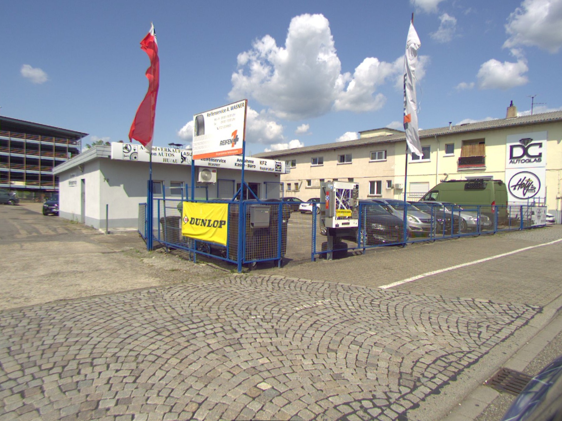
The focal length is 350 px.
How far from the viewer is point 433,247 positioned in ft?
34.5

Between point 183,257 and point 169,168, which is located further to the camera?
point 169,168

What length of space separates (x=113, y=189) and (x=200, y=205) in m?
7.81

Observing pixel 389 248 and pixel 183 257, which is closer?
pixel 183 257

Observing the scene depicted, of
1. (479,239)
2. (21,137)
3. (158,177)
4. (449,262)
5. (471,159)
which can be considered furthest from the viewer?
(21,137)

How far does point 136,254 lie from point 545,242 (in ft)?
45.5

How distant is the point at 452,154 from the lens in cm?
3103

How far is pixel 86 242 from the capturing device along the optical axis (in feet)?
34.9

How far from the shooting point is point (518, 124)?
27.5 m

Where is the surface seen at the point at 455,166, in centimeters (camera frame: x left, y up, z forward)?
(-1499, 369, 3090)

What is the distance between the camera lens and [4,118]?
197 ft

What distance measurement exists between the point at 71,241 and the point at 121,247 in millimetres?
2286

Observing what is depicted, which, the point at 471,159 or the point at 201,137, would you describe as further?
the point at 471,159

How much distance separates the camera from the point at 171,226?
8873 mm

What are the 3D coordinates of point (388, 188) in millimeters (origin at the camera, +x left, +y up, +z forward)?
(-10737, 2082, 35593)

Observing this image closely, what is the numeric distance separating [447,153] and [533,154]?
6.15 meters

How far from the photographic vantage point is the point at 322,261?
7.81 meters

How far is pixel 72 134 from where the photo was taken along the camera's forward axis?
70880mm

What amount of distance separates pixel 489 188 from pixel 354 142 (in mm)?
21657

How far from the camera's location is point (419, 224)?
13433 mm

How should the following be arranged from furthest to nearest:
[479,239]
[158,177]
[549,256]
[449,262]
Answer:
[158,177] → [479,239] → [549,256] → [449,262]

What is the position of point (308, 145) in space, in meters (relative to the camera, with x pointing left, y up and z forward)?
(-3.93, 8.99, 50.24)

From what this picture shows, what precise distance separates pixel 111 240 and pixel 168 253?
3155mm
